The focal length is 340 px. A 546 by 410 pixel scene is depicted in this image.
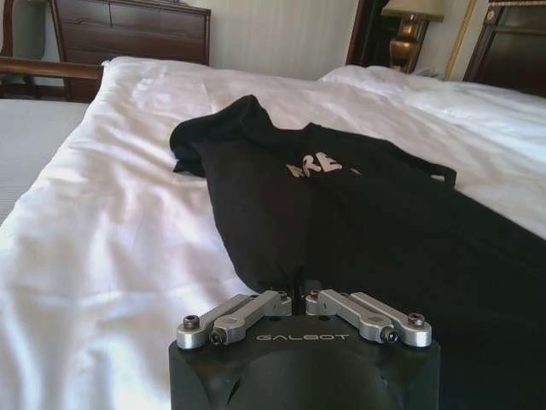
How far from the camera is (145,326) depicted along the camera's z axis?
27.5cm

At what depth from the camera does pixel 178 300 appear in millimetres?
304

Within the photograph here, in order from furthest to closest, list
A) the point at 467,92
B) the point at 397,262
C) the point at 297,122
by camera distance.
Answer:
the point at 467,92 → the point at 297,122 → the point at 397,262

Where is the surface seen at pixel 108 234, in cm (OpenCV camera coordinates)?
(-17.9, 2.7, 36.3)

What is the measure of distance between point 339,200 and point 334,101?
0.789 meters

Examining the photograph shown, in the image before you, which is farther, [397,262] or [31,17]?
[31,17]

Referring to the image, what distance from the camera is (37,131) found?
1.068 m

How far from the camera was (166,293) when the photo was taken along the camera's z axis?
1.014ft

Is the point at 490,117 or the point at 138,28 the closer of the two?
the point at 490,117

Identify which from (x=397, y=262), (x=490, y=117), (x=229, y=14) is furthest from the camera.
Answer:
(x=229, y=14)

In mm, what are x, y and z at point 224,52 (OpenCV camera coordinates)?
(-488, -1564, 3330)

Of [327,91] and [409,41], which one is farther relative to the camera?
[409,41]

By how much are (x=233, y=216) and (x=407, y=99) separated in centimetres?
119.1

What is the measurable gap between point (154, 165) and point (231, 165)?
0.160m

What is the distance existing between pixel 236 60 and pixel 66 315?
3.517 m

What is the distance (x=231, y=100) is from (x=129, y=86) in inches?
13.23

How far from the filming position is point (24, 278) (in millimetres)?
291

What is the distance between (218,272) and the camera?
1.106ft

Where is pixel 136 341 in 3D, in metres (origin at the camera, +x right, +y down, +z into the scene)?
(-0.109, 0.104, 0.263)

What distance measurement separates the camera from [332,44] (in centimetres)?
356.9

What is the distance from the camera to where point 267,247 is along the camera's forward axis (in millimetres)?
311

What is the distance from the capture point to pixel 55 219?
0.368m

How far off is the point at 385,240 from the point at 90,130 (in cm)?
56.9
